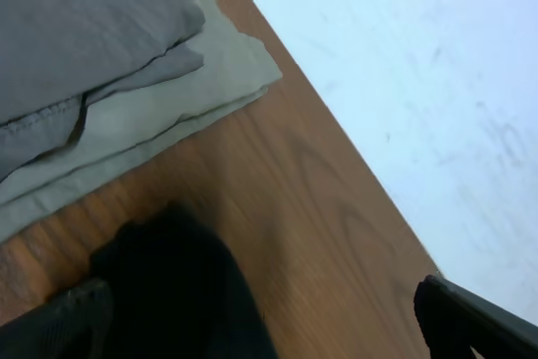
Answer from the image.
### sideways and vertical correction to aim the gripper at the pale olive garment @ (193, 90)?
Left: 55mm, up: 24mm.

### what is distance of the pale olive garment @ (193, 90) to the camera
250mm.

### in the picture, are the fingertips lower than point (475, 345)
No.

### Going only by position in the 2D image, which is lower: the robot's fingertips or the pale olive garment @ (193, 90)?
The robot's fingertips.

